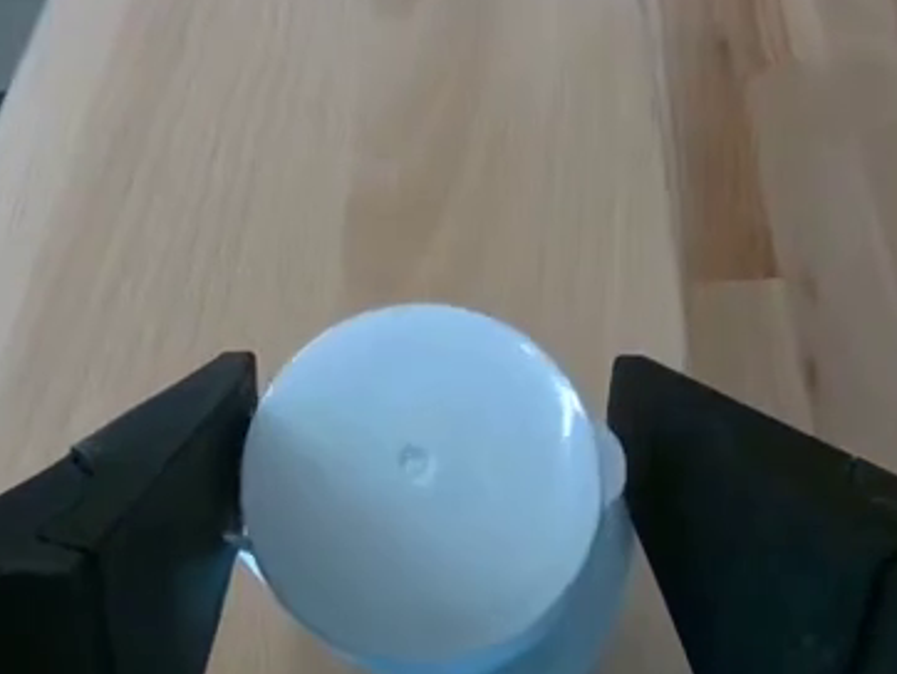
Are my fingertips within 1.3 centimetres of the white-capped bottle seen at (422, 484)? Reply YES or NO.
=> NO
